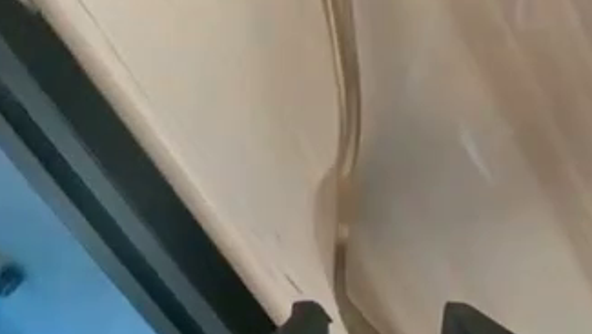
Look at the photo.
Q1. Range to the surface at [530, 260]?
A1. 4.9 inches

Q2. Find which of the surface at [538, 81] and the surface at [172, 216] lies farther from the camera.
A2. the surface at [172, 216]

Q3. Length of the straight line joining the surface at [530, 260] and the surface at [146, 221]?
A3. 3.5 inches

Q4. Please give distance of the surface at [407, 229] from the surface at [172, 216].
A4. 2.2 inches

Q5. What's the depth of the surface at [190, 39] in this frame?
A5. 4.9 inches

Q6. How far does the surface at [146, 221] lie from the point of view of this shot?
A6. 5.6 inches

